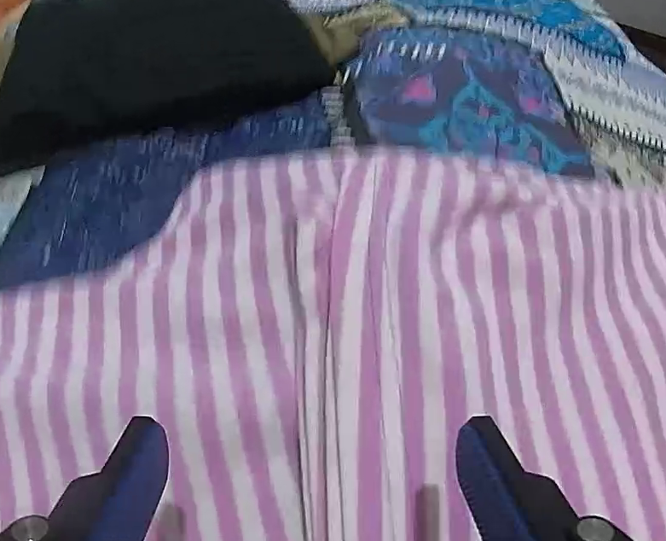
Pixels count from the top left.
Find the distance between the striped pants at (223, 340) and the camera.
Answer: 19.2 cm
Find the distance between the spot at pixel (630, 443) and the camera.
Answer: 16.5 cm
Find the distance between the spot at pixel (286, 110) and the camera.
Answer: 34.1 cm
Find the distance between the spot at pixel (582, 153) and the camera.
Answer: 34.9 cm
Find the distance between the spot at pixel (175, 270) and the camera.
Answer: 21.1 cm
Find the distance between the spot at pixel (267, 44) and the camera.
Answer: 34.5 cm
